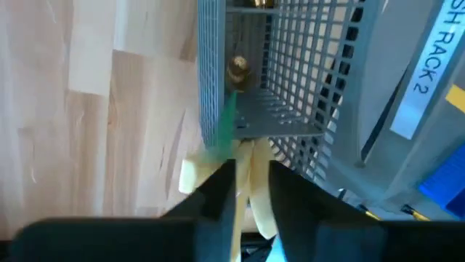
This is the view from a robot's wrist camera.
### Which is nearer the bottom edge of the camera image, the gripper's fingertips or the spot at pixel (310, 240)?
The spot at pixel (310, 240).

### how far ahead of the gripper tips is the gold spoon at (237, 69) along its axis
19.4 centimeters.

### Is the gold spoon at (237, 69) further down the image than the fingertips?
No.

